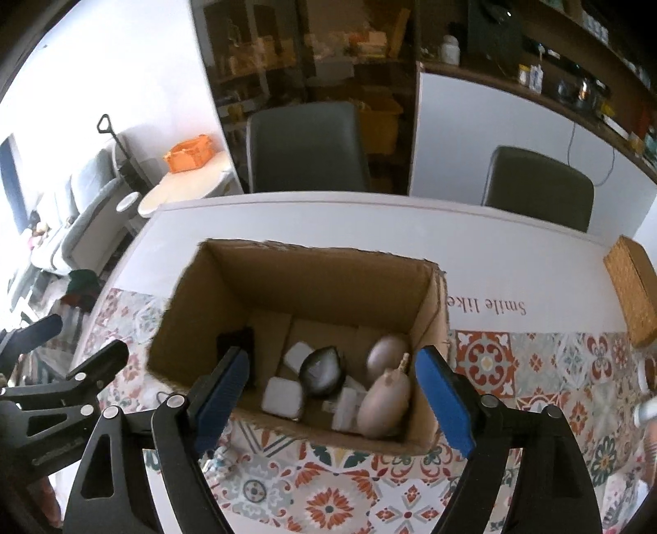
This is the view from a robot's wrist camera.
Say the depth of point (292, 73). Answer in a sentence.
Along the camera's viewing axis, point (292, 73) is 30 inches out.

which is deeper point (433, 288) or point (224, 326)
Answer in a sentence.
In this photo, of point (433, 288) and point (224, 326), the more distant one is point (224, 326).

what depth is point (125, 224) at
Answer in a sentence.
Seen from the camera, point (125, 224) lies at a depth of 48 inches.

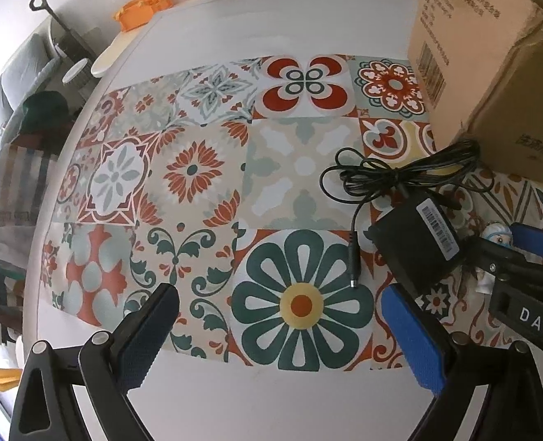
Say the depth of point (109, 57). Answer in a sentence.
Along the camera's viewing axis, point (109, 57) is 33 inches out.

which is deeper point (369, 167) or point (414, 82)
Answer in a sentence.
In this photo, of point (369, 167) and point (414, 82), the more distant one is point (414, 82).

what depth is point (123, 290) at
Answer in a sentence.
Seen from the camera, point (123, 290) lies at a depth of 7 inches.

